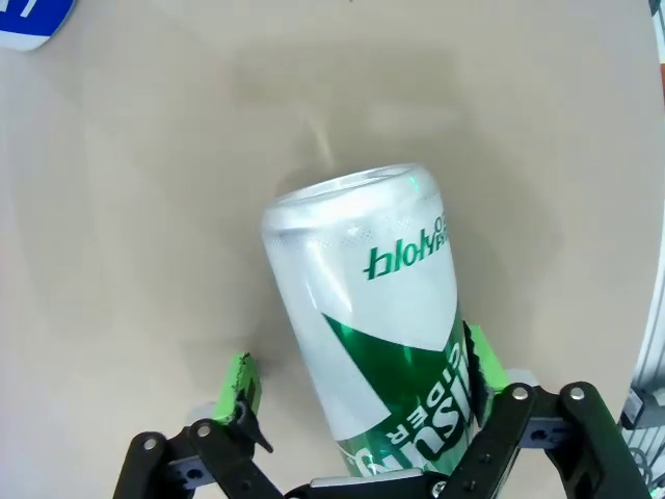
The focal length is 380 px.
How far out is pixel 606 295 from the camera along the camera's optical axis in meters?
0.140

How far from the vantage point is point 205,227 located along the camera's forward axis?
13.7 cm

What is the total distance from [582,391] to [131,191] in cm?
17.1

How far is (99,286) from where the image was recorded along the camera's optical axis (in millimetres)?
145

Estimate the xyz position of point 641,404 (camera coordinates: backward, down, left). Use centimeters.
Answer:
(-28.8, 16.3, -33.6)

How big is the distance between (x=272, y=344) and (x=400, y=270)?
8.0cm

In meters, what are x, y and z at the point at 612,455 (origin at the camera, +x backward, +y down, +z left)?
(-0.064, 0.049, -0.068)

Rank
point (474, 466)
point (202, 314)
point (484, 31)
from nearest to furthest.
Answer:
1. point (474, 466)
2. point (484, 31)
3. point (202, 314)

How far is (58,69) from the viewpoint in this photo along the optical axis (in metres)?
0.118

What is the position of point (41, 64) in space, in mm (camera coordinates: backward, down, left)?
(-117, -86, 132)

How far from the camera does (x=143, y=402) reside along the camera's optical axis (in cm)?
16.2

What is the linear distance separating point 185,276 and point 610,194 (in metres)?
0.179

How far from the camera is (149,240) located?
139 millimetres

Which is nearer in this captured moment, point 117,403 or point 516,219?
point 516,219

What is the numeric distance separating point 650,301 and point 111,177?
0.834 feet

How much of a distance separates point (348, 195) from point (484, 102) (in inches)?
2.93

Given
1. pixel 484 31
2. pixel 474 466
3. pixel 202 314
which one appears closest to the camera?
pixel 474 466

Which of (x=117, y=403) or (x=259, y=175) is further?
(x=117, y=403)

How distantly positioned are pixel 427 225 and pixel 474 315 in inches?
2.71

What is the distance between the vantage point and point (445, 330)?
0.098m

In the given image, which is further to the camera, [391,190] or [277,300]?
[277,300]

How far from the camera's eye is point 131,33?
0.115 metres

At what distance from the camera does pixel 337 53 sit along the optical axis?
118 millimetres
